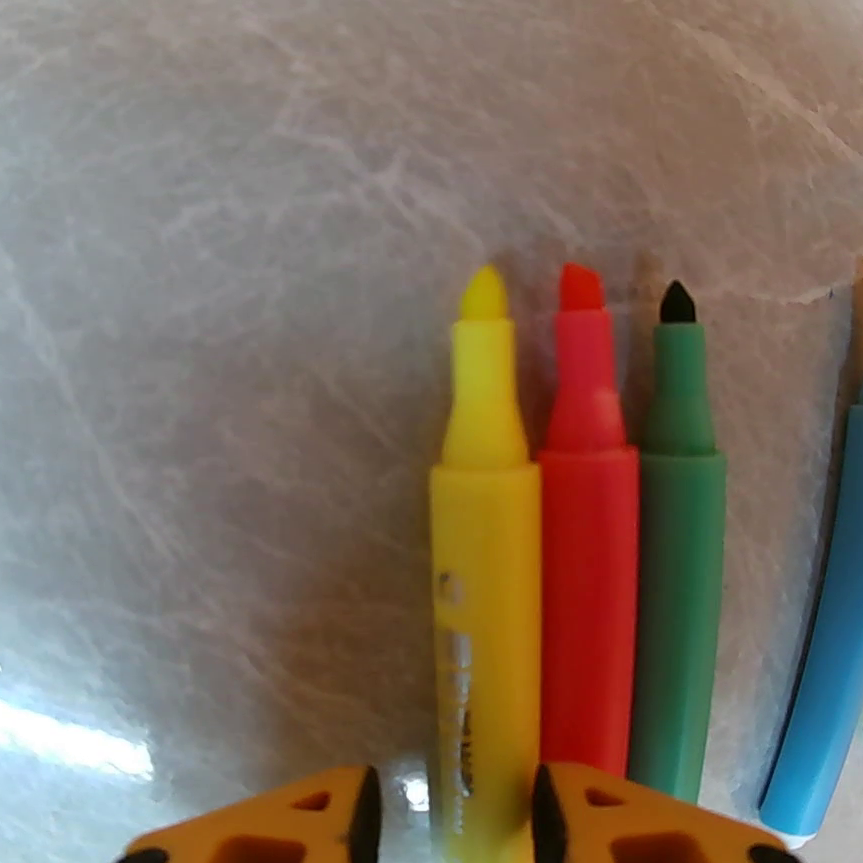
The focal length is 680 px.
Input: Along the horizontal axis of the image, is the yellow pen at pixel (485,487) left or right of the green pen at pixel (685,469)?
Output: left
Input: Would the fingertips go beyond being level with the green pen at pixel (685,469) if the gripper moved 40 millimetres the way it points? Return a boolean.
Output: True
